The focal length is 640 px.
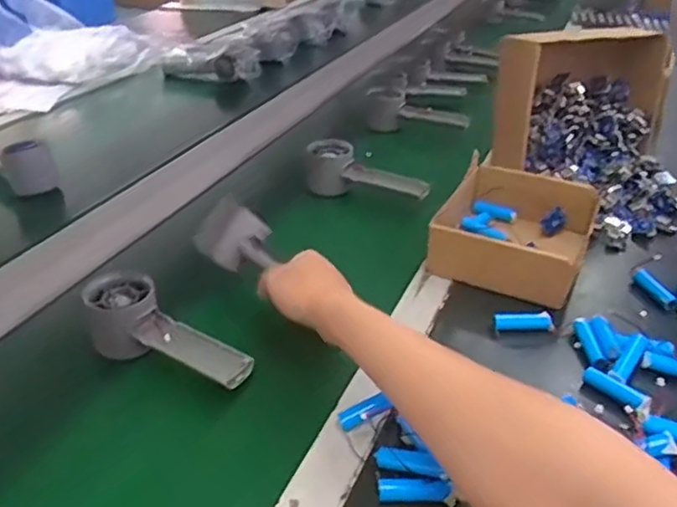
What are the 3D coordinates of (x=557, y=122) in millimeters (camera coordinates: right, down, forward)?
(276, -165, 807)

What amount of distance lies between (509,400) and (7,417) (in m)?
0.381

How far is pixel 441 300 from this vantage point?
60.3 cm

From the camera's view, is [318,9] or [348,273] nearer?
[348,273]

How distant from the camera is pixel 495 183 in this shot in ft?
2.337

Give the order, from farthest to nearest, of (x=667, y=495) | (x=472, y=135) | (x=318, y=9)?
(x=318, y=9)
(x=472, y=135)
(x=667, y=495)

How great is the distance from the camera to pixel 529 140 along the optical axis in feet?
2.565

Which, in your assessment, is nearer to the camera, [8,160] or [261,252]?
[261,252]

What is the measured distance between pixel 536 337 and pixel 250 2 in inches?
48.91

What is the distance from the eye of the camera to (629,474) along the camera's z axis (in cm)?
27.4

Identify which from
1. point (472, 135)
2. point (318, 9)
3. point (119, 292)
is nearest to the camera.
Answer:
point (119, 292)

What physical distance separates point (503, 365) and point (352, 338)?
0.200 m

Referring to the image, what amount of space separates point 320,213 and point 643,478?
0.559m

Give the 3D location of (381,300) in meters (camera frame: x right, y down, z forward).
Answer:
(0.053, 0.059, 0.794)

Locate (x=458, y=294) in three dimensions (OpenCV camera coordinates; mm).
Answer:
(114, 39, 609)

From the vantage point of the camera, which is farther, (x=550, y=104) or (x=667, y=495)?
(x=550, y=104)

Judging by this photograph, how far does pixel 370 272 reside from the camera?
787mm

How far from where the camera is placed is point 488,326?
0.573 meters

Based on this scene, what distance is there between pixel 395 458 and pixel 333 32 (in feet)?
3.573

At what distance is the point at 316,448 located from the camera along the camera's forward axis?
0.456 metres

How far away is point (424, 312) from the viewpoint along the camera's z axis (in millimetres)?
593

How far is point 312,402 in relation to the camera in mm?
494

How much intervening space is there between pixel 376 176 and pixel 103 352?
14.83 inches
